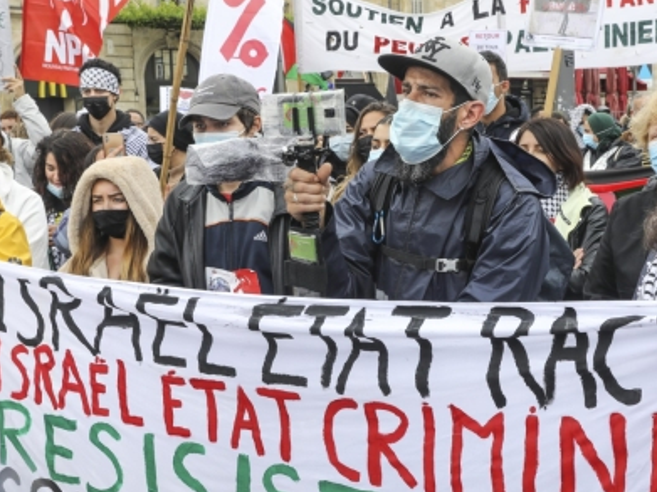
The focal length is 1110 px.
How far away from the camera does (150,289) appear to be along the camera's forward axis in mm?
3253

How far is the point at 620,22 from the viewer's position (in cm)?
848

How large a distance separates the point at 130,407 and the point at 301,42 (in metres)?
6.00

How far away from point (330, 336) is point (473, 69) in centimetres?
98

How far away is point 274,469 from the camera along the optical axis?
2899 mm

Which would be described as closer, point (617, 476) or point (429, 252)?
point (617, 476)

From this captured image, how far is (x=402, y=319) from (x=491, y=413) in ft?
1.10

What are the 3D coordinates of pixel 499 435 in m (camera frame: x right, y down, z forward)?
(0.40, 0.45, 2.59)

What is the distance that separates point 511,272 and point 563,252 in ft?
1.43

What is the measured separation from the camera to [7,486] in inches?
138

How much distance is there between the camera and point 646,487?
7.93 ft

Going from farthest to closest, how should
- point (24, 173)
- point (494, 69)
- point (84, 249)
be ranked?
point (24, 173)
point (494, 69)
point (84, 249)

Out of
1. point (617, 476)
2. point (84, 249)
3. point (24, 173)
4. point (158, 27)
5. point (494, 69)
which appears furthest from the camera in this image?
point (158, 27)

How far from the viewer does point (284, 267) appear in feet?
11.2

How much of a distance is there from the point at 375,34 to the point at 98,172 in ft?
15.9

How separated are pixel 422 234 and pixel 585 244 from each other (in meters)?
1.71

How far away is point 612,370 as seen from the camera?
2504mm

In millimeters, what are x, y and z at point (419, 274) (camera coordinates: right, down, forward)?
(265, 83, 3235)

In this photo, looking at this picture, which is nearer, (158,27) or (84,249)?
(84,249)

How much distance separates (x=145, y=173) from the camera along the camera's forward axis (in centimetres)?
418

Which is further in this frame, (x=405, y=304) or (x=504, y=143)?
(x=504, y=143)

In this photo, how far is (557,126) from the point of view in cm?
504

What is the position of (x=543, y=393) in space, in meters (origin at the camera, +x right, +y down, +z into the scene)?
(0.50, 0.34, 2.56)
